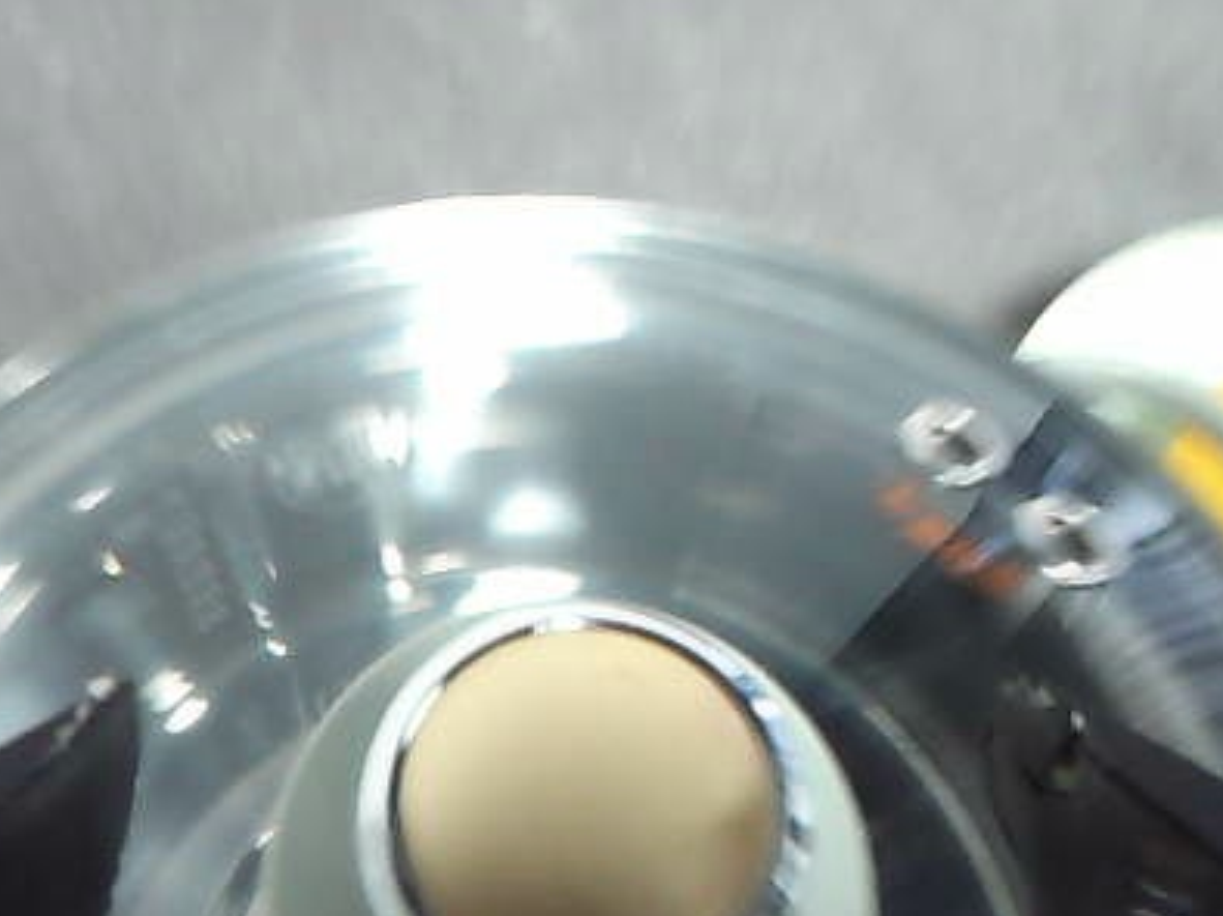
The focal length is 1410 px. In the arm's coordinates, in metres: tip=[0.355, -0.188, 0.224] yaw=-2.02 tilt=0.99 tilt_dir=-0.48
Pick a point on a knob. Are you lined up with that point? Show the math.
Knob: pixel (588, 818)
Spot straight below the gripper: (563, 773)
Error right in the picture ≈ 0.003 m
Error up in the picture ≈ -0.004 m
Picture right, in the arm's axes = (cos(yaw), sin(yaw)) = (cos(-2.02), sin(-2.02)) = (-0.434, -0.901)
Picture up, in the arm's axes = (-sin(yaw), cos(yaw)) = (0.901, -0.434)
Move = error right · picture right + error up · picture up = 0.003 · (-0.434, -0.901) + (-0.004) · (0.901, -0.434) = (-0.005, -0.001) m
New position = tip + move = (0.355, -0.188) + (-0.005, -0.001) = (0.350, -0.189) m
Length of the move = √((-0.005)² + (-0.001)²) = 0.005 m
Lined up (within 0.02 m)? 0.005 < 0.02, so yes
